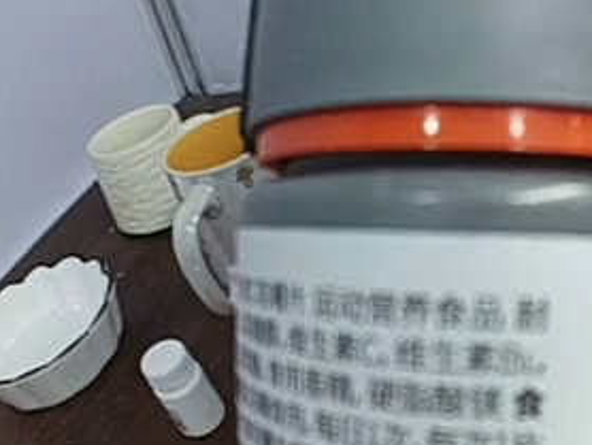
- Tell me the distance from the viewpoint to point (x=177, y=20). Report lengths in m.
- approximately 0.932 meters
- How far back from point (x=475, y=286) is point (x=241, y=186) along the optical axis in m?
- approximately 0.409 meters
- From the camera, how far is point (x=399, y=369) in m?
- approximately 0.053 meters
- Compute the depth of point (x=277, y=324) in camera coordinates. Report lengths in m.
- approximately 0.062 meters
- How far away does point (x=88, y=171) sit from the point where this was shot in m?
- approximately 0.832 meters
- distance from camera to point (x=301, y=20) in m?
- approximately 0.062 meters
